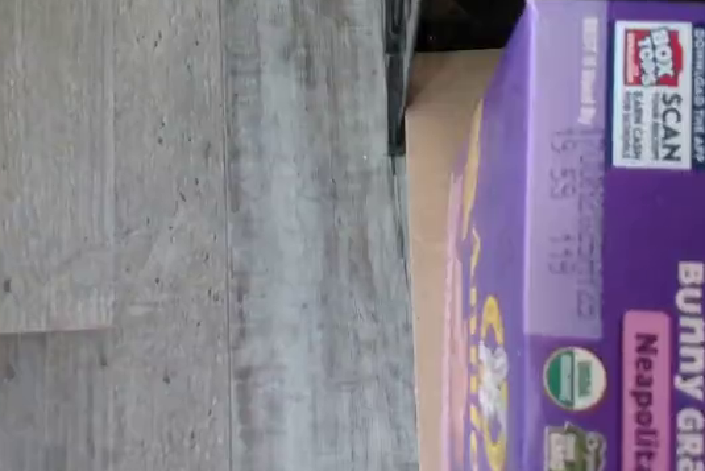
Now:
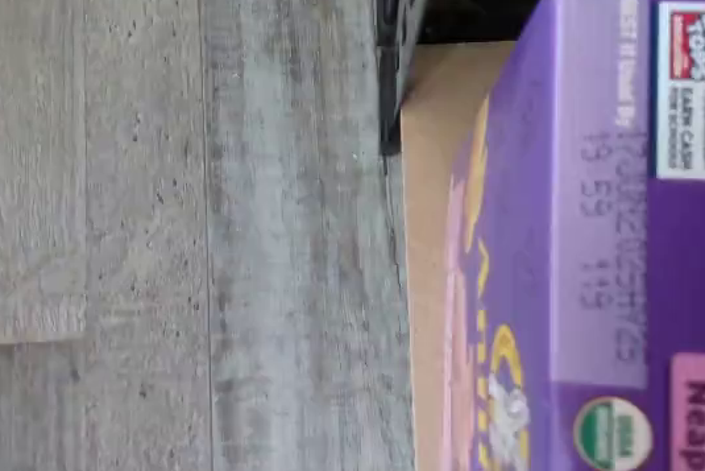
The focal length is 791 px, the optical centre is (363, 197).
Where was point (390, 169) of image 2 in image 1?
[398, 169]
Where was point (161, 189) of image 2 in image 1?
[184, 188]
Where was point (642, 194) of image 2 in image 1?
[600, 180]
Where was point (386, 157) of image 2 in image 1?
[394, 158]
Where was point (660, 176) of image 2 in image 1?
[616, 165]
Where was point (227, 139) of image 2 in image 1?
[245, 141]
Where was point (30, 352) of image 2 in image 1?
[62, 340]
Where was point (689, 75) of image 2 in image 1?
[640, 82]
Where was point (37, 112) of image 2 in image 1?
[69, 116]
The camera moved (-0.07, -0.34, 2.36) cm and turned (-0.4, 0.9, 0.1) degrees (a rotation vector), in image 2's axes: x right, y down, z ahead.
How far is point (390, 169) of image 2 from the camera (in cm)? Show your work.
Match in image 1: (398, 169)
Lens distortion: small
Without the rotation = (398, 169) rotated by (0.4, -0.9, -0.1) degrees = (386, 163)
Shift in y = 163 - 169 = -6 px, too small to triangulate
Depth by eye ≈ 38.6 cm
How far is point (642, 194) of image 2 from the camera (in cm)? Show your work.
Match in image 1: (600, 180)
Lens distortion: small
Without the rotation = (600, 180) rotated by (0.4, -0.9, -0.1) degrees = (587, 174)
Shift in x = 587 - 642 = -55 px
Pixels from centre = 587 - 363 = 224 px
Depth = (focal length × move right - pixels from centre × move ahead) / shift = (791 × (-0.07) - 224 × 2.36) / (-55) = (-55.37 - 528.64) / (-55) = -584.01 / (-55) = 10.6 cm
